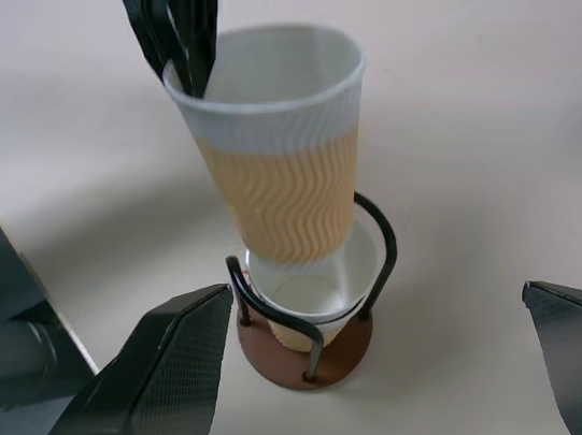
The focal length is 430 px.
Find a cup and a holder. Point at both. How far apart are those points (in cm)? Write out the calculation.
Cup: at (273, 124), depth ~ 13.9 cm
Holder: at (281, 364), depth ~ 30.8 cm
Difference across the image ~ 12.3 cm
Depth difference = 30.8 - 13.9 = 16.9 cm
Distance = sqrt(difference across the image**2 + depth difference**2) = sqrt(12.3**2 + 16.9**2) = 20.9 cm
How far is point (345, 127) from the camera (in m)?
0.155
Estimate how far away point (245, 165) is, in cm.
15.4
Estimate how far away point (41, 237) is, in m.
0.339
